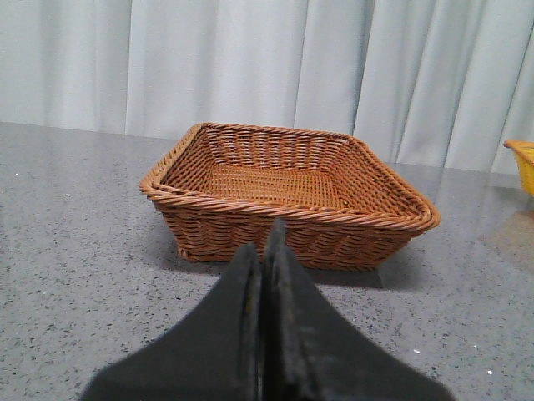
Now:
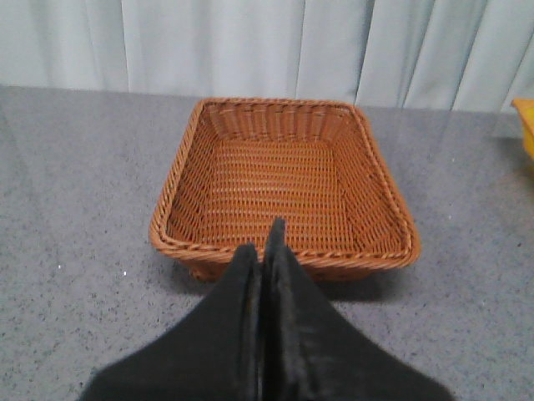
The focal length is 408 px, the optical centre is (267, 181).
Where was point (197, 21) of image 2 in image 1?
[200, 68]
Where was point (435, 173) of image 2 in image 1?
[438, 203]
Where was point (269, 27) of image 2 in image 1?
[268, 77]
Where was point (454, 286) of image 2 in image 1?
[477, 282]
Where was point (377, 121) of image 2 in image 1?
hidden
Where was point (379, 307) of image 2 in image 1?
[396, 293]
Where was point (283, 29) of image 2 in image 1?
[281, 79]
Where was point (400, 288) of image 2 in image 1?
[418, 280]
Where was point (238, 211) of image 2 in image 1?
hidden
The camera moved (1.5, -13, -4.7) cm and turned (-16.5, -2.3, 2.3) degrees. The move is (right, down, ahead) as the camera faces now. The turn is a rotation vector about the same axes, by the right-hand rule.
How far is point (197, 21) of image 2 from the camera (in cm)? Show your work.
Match in image 1: (200, 68)
Lens distortion: small
With the camera's turn undone = (200, 68) rotated by (16.5, 2.3, -2.3) degrees = (201, -69)
Disparity in y = -69 - 21 = -90 px
Pixels from centre = -69 - 181 = -250 px
Depth = (focal length × move down - pixels from centre × move ahead) / disparity = (408 × (-13) - (-250) × (-4.7)) / (-90) = (-5304 - 1175) / (-90) = -6479 / (-90) = 72.0 cm
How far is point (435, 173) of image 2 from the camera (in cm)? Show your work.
Match in image 1: (438, 203)
Lens distortion: small
With the camera's turn undone = (438, 203) rotated by (16.5, 2.3, -2.3) degrees = (461, 75)
Disparity in y = 75 - 173 = -98 px
Pixels from centre = 75 - 181 = -106 px
Depth = (focal length × move down - pixels from centre × move ahead) / disparity = (408 × (-13) - (-106) × (-4.7)) / (-98) = (-5304 - 498.2) / (-98) = -5802.2 / (-98) = 59.2 cm
